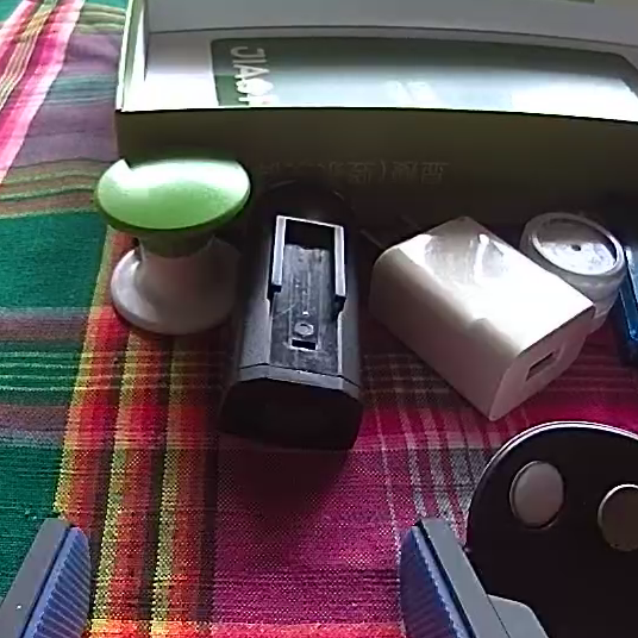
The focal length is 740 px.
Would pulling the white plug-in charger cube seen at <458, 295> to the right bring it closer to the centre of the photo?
no

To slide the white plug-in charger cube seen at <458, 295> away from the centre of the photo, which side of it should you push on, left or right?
left

